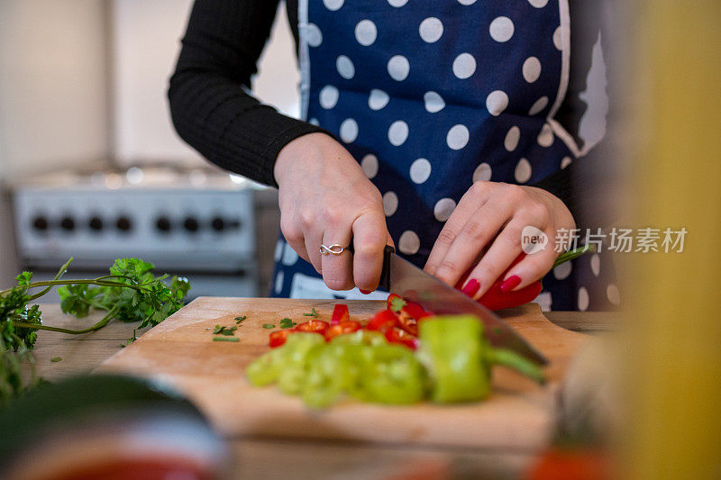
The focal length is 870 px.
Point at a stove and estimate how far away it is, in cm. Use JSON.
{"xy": [142, 225], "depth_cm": 168.4}
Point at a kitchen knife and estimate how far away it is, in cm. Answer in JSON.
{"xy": [449, 303], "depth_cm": 84.5}
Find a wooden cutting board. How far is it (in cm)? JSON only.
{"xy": [343, 420], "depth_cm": 69.1}
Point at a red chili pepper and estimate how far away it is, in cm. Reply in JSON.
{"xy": [509, 296], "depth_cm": 91.7}
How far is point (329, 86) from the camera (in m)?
1.135
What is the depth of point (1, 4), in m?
1.701
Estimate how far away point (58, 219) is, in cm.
169.5
